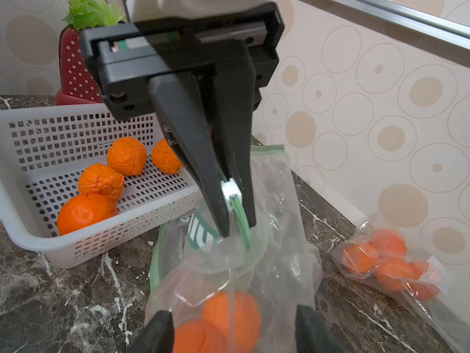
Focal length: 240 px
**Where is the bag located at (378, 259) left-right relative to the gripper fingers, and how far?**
26.3cm to the right.

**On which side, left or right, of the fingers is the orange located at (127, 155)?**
Left.

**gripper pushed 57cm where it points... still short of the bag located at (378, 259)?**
No.

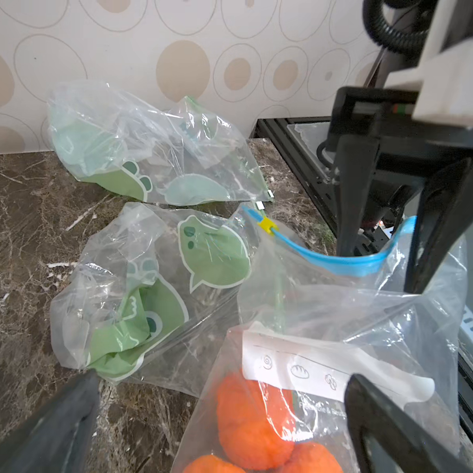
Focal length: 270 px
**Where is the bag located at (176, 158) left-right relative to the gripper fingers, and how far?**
6.4cm to the left.

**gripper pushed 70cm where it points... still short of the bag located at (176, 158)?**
No.

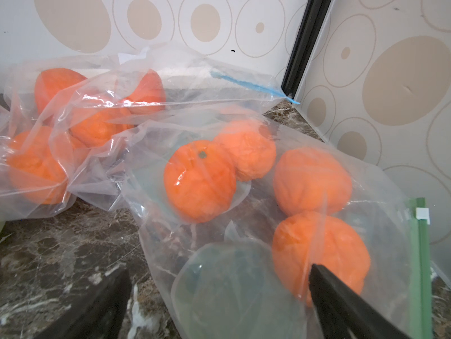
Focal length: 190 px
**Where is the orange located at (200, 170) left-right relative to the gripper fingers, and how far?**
1.7cm to the left.

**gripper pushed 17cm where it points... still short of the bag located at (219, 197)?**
No.

